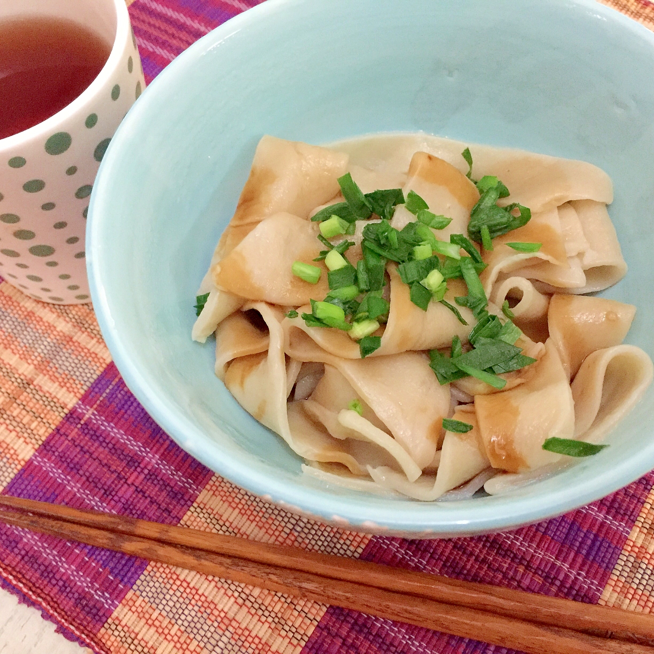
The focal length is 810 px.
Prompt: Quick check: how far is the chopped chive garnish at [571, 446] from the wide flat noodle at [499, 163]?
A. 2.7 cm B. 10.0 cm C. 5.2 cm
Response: B

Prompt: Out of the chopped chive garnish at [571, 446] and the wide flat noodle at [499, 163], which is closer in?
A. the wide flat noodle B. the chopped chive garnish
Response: B

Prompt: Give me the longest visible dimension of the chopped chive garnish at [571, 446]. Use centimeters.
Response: 1.6 cm.

